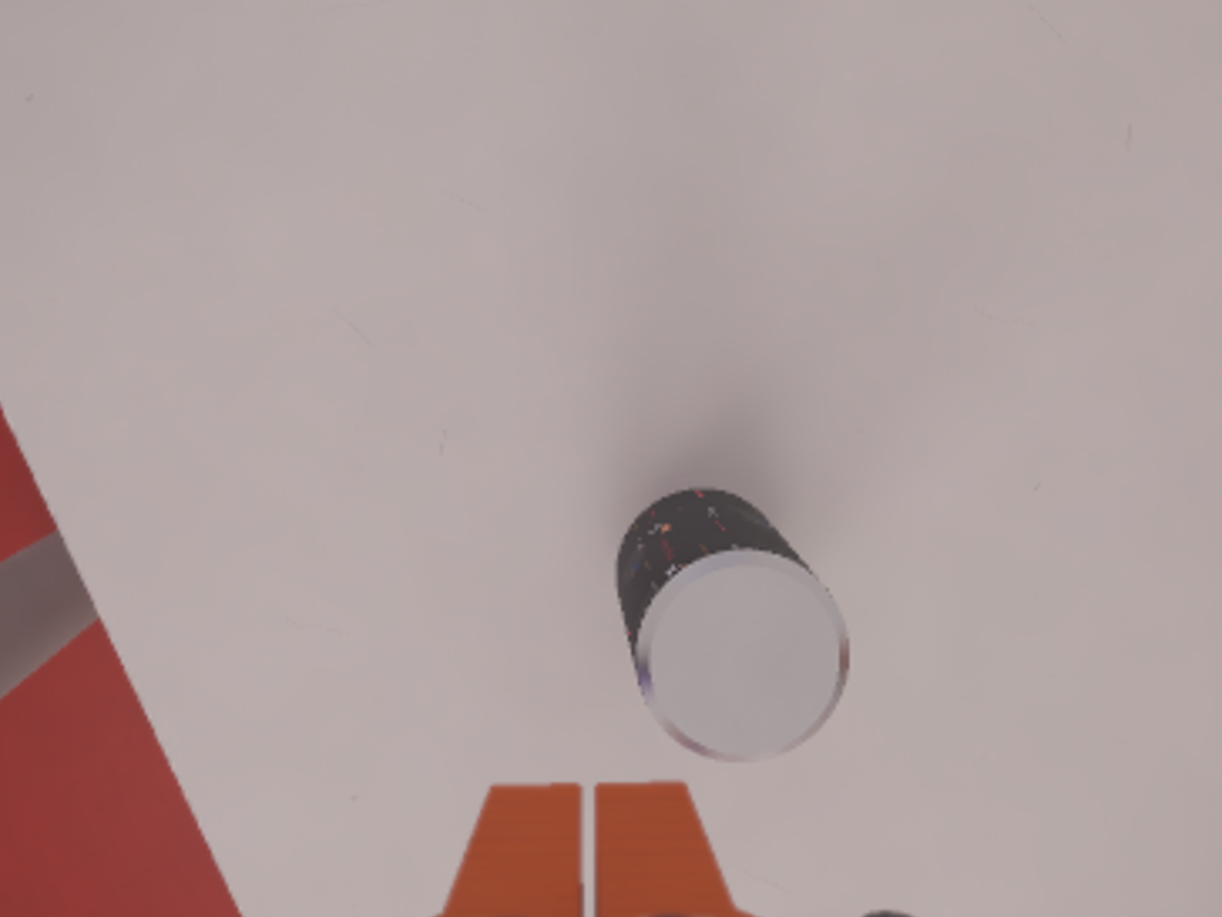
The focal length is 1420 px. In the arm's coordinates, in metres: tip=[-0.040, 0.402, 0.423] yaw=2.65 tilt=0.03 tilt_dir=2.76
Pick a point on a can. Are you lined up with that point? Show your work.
Can: at (730, 629)
Where the gripper would land: (550, 402)
Error right in the picture ≈ 0.053 m
Error up in the picture ≈ -0.057 m
Picture right, in the arm's axes = (cos(yaw), sin(yaw)) = (cos(2.65), sin(2.65)) = (-0.882, 0.472)
Picture up, in the arm's axes = (-sin(yaw), cos(yaw)) = (-0.472, -0.882)
Move = error right × picture right + error up × picture up = 0.053 × (-0.882, 0.472) + (-0.057) × (-0.472, -0.882) = (-0.020, 0.075) m
Goal = tip + move = (-0.040, 0.402) + (-0.020, 0.075) = (-0.060, 0.477) m
Distance to move = √((-0.020)² + 0.075²) = 0.078 m
Lined up (within 0.02 m)? 0.078 ≥ 0.02, so no
